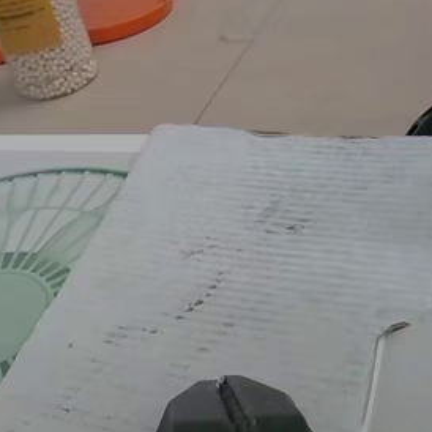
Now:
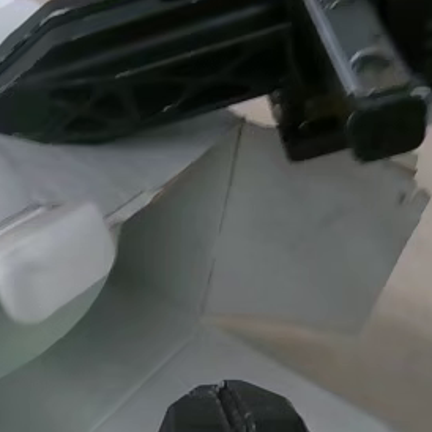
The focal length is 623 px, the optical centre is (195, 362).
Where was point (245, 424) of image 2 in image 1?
on the gripper
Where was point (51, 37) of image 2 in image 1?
moved
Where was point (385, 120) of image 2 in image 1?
moved
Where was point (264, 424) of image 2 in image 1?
on the gripper
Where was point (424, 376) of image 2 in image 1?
out of view
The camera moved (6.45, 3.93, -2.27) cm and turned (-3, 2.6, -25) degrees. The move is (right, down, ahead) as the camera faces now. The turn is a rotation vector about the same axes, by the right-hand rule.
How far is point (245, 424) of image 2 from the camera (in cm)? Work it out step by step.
Same point in image 1: it moves with the camera, so can't triangulate
Depth by eye ≈ 7.7 cm
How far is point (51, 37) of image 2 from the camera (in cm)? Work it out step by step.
Same point in image 1: it moved, so can't triangulate
Depth by eye ≈ 13.2 cm
